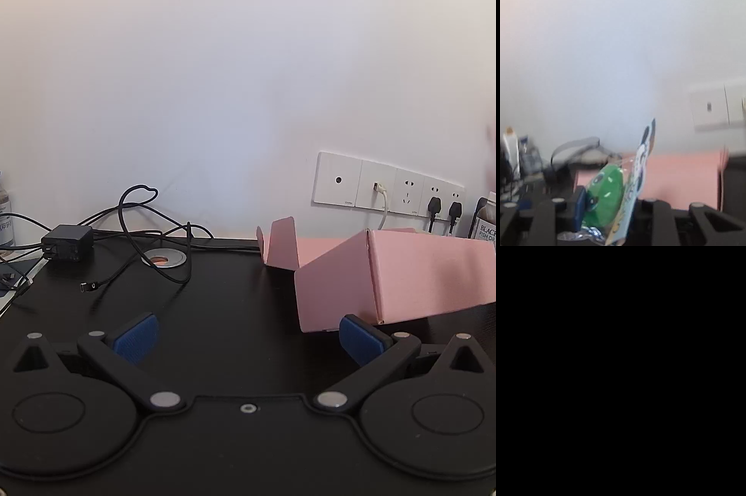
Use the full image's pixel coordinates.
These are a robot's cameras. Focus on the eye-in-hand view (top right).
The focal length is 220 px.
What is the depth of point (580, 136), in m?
0.665
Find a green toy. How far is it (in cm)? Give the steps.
Pixel: (607, 197)
Edge pixels: (590, 227), (617, 164)
Size in the image = √((617 − 590)² + (227 − 164)²) = 69 px
Real size ≈ 4.1 cm
Distance from the camera = focal length × real size ÷ size in the image = 220 × 4.1 ÷ 69 = 13.1 cm
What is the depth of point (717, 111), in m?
0.443
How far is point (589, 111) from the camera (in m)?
0.620
